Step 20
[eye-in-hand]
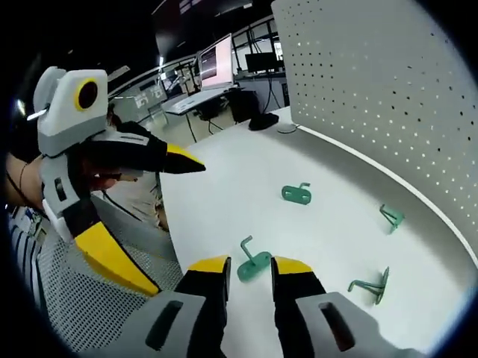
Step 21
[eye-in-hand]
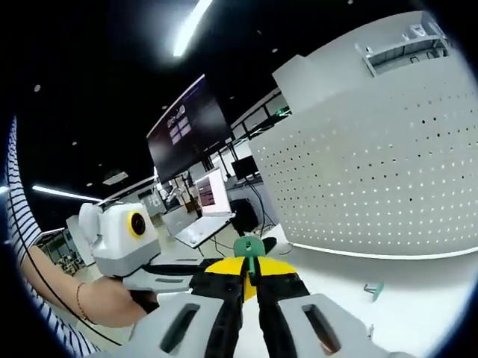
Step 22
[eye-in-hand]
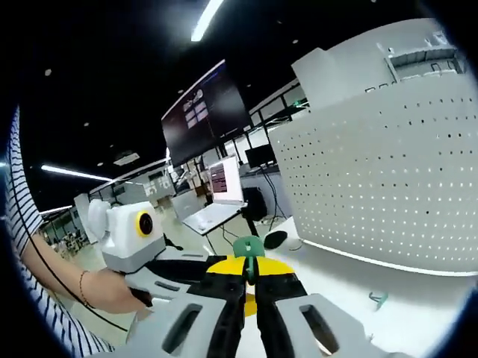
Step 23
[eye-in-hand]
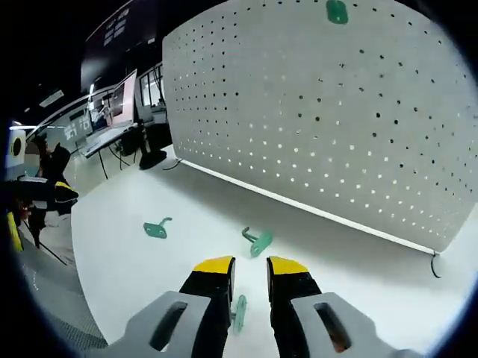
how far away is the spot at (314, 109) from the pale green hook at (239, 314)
9.7 inches.
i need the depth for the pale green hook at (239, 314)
4.5 inches.
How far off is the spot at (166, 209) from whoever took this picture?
10.4 inches.
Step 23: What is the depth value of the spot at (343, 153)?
7.0 inches.
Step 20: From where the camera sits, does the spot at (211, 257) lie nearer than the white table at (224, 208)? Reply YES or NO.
YES.
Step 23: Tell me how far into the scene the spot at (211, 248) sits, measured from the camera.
7.9 inches.
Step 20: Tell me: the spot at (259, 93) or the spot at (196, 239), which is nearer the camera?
The spot at (196, 239).
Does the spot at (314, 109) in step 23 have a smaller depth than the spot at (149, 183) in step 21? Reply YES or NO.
YES.
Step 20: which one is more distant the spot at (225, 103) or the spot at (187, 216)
The spot at (225, 103).
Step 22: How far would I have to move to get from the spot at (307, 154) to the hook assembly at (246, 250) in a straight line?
12.0 inches.
